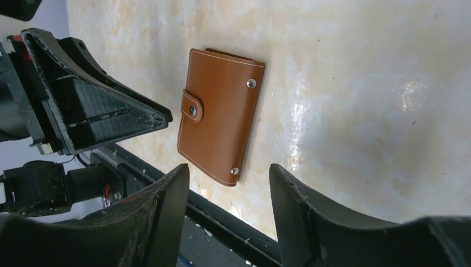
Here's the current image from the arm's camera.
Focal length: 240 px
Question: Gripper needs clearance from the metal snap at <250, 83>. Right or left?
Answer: left

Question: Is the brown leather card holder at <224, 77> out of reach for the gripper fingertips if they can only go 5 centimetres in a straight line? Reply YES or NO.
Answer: YES

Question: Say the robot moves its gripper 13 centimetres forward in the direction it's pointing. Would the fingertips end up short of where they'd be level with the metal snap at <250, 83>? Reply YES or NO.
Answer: NO

